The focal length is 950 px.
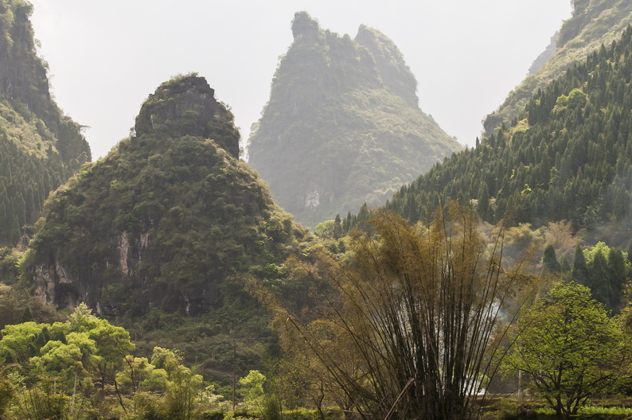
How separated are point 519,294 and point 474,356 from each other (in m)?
3.37

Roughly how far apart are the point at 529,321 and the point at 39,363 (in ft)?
118

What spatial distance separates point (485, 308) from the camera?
36568 mm

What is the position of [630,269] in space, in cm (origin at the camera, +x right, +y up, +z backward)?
(2200, -415, -6567)

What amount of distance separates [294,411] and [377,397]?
305 inches

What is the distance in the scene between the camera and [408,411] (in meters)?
33.7

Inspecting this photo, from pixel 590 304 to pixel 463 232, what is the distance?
18.0 metres

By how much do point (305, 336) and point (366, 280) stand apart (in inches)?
147

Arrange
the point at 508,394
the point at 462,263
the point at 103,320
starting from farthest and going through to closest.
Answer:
the point at 103,320 > the point at 508,394 > the point at 462,263

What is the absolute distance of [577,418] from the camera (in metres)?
44.9

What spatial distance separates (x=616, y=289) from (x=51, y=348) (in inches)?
1562

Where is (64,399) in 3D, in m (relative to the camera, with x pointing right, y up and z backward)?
(-11.49, -8.71, -44.08)

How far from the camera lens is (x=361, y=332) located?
115 ft

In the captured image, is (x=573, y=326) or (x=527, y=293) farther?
(x=573, y=326)

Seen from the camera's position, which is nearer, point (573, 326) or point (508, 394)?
point (573, 326)

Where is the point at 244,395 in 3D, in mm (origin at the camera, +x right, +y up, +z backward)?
(-5276, -13811, -70846)

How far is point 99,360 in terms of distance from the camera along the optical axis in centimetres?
6800

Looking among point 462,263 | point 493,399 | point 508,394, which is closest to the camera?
point 462,263

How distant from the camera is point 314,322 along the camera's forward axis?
4242 centimetres

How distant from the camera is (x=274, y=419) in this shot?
39.0m

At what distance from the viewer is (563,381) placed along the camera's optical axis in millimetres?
46284

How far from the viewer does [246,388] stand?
7192 centimetres

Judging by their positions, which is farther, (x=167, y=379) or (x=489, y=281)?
(x=167, y=379)
